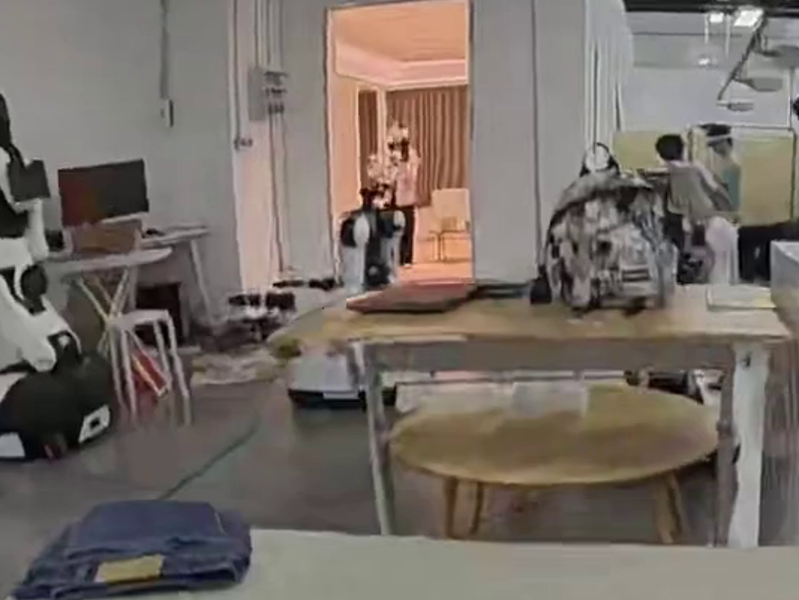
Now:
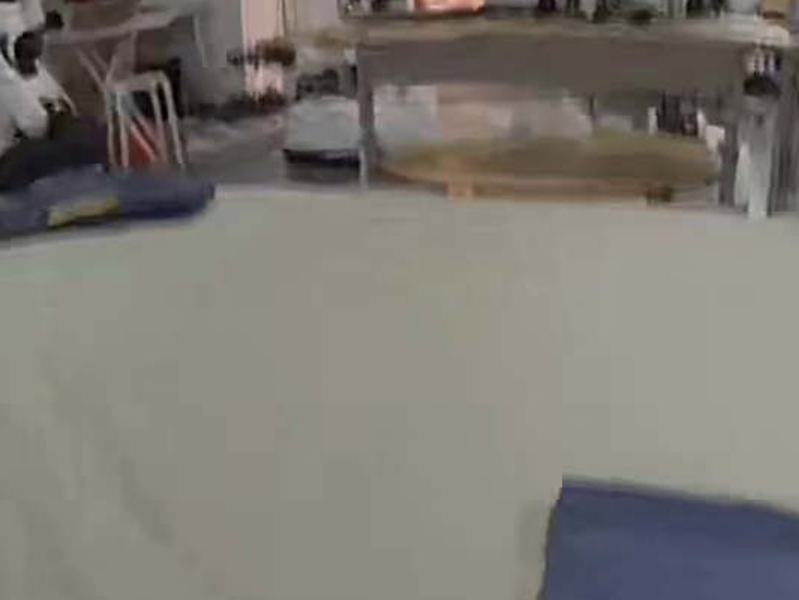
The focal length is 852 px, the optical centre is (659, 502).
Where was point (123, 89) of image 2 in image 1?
[127, 323]
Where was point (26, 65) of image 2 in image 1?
[32, 300]
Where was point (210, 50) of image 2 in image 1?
[208, 274]
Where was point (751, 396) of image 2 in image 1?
out of view
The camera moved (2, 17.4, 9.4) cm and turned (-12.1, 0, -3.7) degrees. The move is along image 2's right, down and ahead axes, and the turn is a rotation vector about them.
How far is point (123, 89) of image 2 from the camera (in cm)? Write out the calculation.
In image 1: (127, 323)
Lens distortion: too large to triangulate
Depth ~ 326.1 cm
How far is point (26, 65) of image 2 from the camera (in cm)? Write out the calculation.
In image 1: (32, 300)
Lens distortion: too large to triangulate
Depth ~ 255.8 cm
